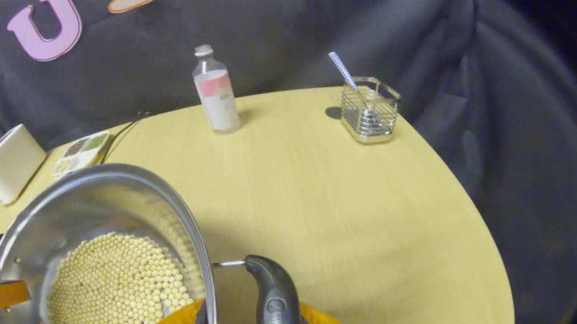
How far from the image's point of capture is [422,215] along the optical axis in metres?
0.294

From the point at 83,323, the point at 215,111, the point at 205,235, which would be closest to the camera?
the point at 83,323

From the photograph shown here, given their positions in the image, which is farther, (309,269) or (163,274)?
(309,269)

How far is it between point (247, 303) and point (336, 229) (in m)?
0.145

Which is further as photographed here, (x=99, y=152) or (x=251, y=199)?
(x=99, y=152)

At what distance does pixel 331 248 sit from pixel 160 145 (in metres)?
0.405

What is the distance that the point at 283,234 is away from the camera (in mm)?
285

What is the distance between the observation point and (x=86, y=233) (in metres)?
0.190

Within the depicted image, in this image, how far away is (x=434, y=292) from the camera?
0.205 m

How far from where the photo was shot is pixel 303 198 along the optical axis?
12.97 inches

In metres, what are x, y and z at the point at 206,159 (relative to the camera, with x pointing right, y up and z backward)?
(-0.141, 0.007, -0.411)

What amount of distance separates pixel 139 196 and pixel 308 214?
20.6cm

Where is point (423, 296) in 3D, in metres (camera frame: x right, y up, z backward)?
(0.163, -0.156, -0.204)

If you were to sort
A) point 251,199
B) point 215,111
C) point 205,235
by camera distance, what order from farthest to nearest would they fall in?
point 215,111
point 251,199
point 205,235

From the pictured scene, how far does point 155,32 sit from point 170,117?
0.852 feet

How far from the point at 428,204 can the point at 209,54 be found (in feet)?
1.425

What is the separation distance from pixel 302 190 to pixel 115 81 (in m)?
0.575

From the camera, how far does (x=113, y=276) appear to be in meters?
0.166

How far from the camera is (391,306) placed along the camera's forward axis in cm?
20.1

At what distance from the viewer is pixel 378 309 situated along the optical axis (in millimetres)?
200

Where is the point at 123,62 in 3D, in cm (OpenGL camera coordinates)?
(-38.9, 31.4, -46.6)

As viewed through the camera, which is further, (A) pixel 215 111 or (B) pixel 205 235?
(A) pixel 215 111

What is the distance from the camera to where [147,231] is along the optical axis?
0.191m
